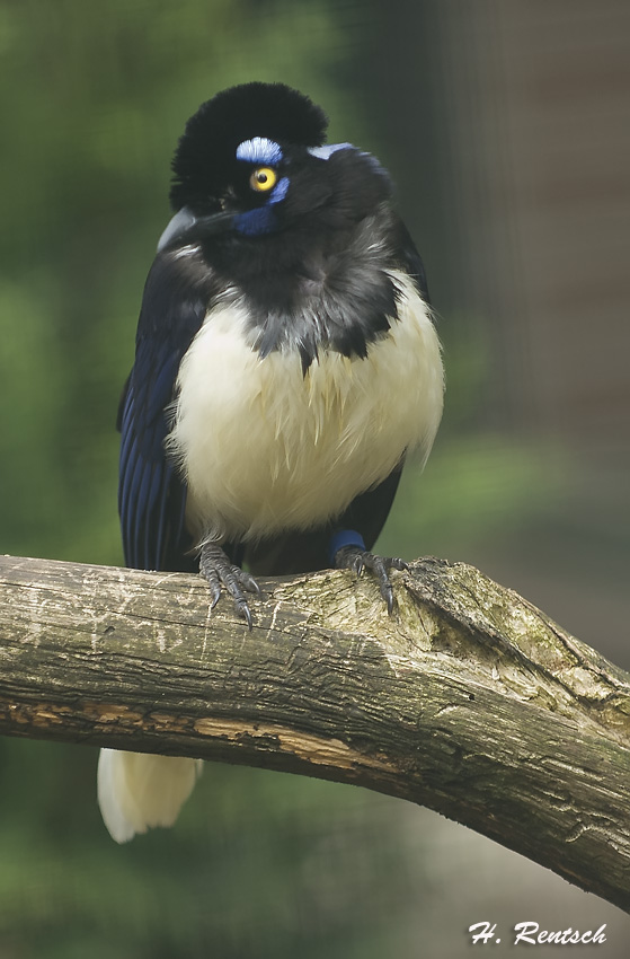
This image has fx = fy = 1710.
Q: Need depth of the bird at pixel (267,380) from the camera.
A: 542 millimetres
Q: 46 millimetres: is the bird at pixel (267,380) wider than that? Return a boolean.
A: true
